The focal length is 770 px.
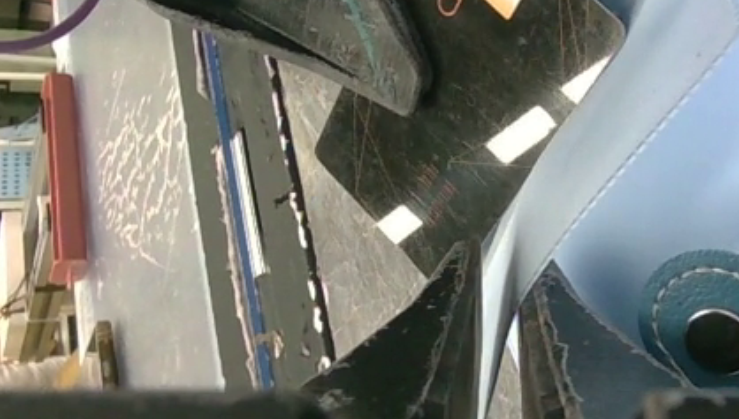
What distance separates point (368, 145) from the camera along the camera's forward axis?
196 mm

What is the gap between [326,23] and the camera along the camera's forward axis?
0.601 feet

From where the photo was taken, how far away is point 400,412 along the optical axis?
0.072 metres

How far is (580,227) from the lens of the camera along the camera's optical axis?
0.134 m

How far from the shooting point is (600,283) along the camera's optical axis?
0.128 m

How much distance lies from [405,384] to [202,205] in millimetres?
343

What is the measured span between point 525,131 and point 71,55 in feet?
2.428

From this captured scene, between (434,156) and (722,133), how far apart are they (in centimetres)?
8.1

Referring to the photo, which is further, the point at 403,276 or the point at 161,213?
the point at 161,213

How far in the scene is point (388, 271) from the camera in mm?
243

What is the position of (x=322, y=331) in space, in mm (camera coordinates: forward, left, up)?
(289, 16, -44)

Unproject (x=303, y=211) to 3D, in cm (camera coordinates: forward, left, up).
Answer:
(30.3, 2.4, 0.0)

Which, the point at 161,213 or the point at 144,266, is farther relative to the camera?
the point at 144,266

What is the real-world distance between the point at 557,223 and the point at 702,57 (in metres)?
0.042

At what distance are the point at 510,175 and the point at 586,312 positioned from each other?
6.5 cm

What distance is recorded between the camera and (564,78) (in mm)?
145

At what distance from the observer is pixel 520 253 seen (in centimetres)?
15.1

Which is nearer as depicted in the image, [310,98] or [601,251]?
[601,251]

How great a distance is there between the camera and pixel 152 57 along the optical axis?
19.67 inches

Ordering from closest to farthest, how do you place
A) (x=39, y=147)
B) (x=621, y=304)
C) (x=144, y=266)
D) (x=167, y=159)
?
(x=621, y=304)
(x=167, y=159)
(x=144, y=266)
(x=39, y=147)

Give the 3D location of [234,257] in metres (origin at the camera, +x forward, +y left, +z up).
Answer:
(0.367, 0.060, -0.021)

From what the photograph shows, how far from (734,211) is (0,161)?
14.141 feet

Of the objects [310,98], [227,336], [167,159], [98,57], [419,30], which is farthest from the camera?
[98,57]
